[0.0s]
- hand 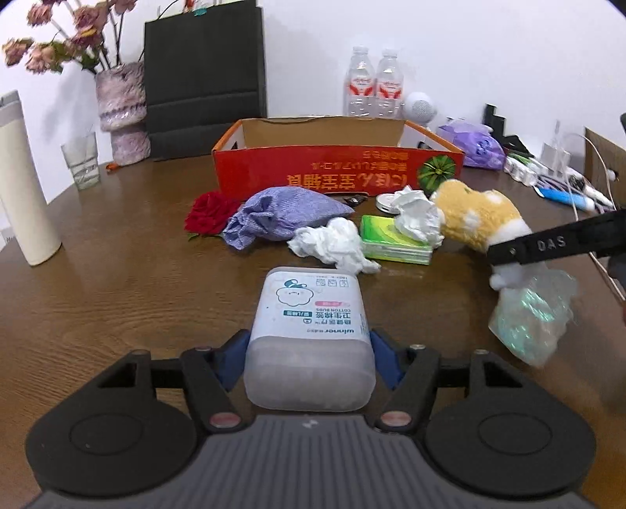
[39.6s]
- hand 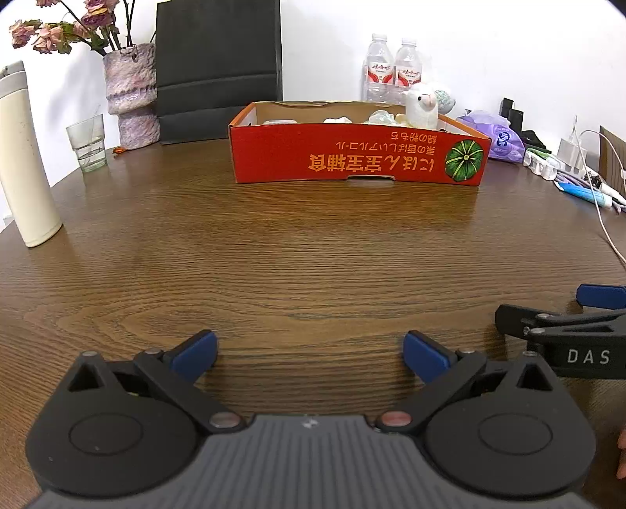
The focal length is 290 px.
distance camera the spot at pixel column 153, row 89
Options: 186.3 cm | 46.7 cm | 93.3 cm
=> 46.7 cm
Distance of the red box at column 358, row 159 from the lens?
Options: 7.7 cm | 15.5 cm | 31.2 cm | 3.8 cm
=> 31.2 cm
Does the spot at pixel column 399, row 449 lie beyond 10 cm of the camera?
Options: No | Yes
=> No
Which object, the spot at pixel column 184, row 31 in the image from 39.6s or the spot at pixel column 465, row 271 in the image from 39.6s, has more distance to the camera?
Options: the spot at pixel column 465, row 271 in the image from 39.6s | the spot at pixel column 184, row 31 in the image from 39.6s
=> the spot at pixel column 184, row 31 in the image from 39.6s
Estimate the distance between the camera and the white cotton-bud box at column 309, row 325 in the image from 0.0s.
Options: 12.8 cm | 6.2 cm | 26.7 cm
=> 12.8 cm
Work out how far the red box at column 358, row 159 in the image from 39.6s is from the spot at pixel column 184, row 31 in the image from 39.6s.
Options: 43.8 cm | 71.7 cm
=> 43.8 cm
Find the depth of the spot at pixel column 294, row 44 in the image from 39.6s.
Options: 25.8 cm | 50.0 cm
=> 50.0 cm
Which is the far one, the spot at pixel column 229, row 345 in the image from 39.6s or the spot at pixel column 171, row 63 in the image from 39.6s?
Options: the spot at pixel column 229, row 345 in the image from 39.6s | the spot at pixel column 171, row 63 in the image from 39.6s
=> the spot at pixel column 171, row 63 in the image from 39.6s
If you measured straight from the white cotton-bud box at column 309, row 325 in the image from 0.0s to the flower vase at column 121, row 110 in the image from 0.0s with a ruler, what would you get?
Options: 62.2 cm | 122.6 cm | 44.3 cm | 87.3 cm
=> 62.2 cm
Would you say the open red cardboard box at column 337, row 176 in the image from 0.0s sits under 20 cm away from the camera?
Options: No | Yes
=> No
